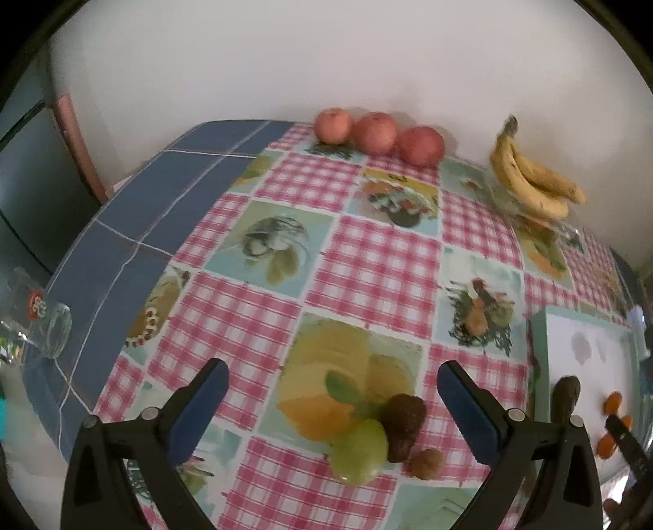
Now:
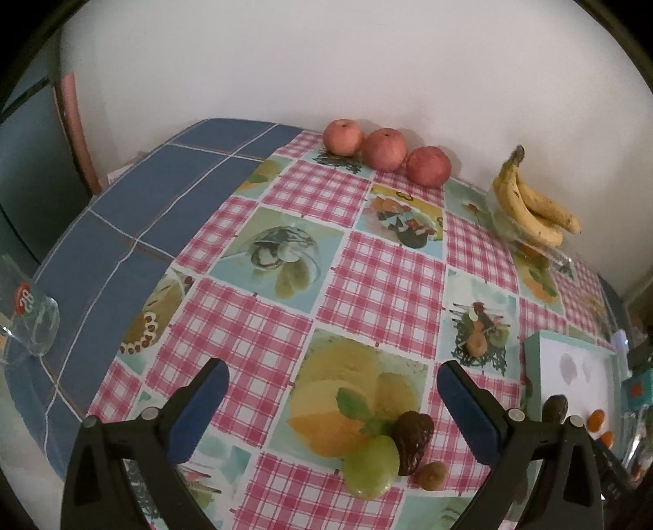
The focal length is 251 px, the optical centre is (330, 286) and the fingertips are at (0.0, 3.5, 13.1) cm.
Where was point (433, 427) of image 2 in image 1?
[426, 411]
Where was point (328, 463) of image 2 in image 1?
[317, 447]
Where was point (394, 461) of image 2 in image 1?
[381, 447]
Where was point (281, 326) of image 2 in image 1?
[271, 312]
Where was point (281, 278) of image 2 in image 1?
[271, 266]
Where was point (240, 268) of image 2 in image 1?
[233, 259]
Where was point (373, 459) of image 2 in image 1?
[360, 444]
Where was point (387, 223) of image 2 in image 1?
[379, 205]
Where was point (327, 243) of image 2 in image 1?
[317, 229]
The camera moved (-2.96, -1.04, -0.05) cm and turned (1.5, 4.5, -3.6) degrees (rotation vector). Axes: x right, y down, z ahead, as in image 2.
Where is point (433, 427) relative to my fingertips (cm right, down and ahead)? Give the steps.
In image 1: (426, 411)
Lens distortion: too large to triangulate
Estimated depth ≈ 16.4 cm
Right of the camera ≈ 8.1 cm
Down from the camera ≈ 11.1 cm
Offset = (right, down, depth) - fingertips = (8.1, 11.1, 16.4) - (0.0, 3.5, 13.1) = (8.1, 7.6, 3.3) cm
Between the fingers? no
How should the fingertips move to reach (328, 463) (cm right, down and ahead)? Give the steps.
In image 1: (317, 447)
Lens distortion: too large to triangulate
Estimated depth ≈ 16.4 cm
Right of the camera ≈ -0.2 cm
Down from the camera ≈ 14.1 cm
Offset = (right, down, depth) - fingertips = (-0.2, 14.1, 16.4) - (0.0, 3.5, 13.1) = (-0.2, 10.6, 3.3) cm
Between the fingers? no
